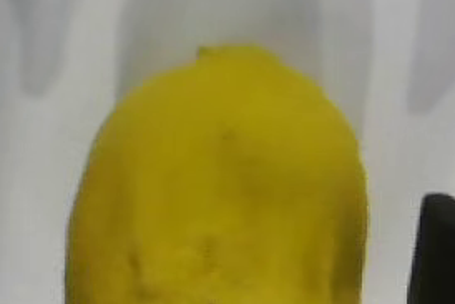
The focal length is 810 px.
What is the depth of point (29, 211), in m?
0.15
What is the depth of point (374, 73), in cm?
14.6
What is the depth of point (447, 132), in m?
0.15
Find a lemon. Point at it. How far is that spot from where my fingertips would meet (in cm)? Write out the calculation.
Where the fingertips would meet: at (191, 254), depth ≈ 12.1 cm
Lemon: at (216, 263), depth ≈ 10.7 cm
Forward = object depth − fingertip depth = 10.7 − 12.1 = -1.4 cm
Right of the fingertips ≈ 0.3 cm
Down from the fingertips ≈ -0.2 cm
Straight-line distance = √(forward² + right² + down²) = √((-1.4)² + 0.3² + (-0.2)²) = 1.4 cm
